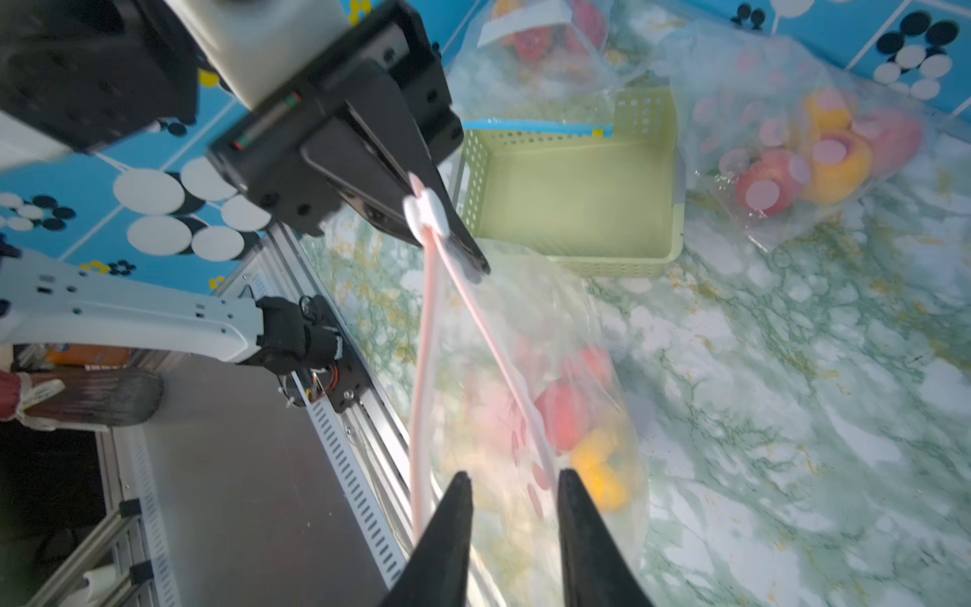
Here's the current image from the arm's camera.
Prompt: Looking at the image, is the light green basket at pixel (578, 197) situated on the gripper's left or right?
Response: Measured against the claw, the light green basket at pixel (578, 197) lies right.

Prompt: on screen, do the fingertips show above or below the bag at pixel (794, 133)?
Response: The fingertips appear below the bag at pixel (794, 133) in the picture.

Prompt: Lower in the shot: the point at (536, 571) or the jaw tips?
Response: In the shot, the point at (536, 571) appears lower than the jaw tips.

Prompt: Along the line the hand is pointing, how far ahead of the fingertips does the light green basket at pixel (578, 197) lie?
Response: The approach-axis offset between the TCP and the light green basket at pixel (578, 197) is 43.5cm.

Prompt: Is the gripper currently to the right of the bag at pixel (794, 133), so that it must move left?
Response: No.

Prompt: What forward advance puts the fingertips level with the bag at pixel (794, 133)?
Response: The along-axis distance from the fingertips to the bag at pixel (794, 133) works out to 31.5cm.

